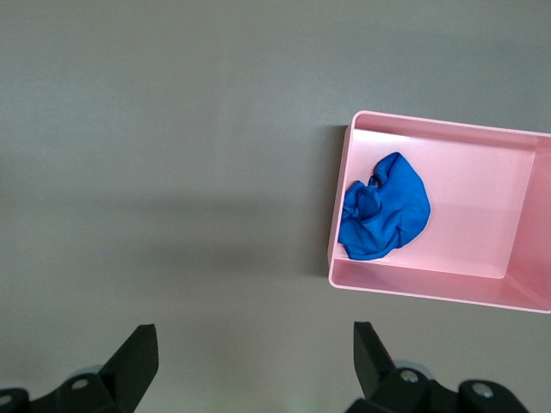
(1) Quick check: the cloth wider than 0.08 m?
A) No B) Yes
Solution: B
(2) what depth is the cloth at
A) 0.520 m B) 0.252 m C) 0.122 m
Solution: A
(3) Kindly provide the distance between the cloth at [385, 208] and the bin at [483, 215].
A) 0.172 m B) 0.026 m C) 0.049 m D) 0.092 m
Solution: A
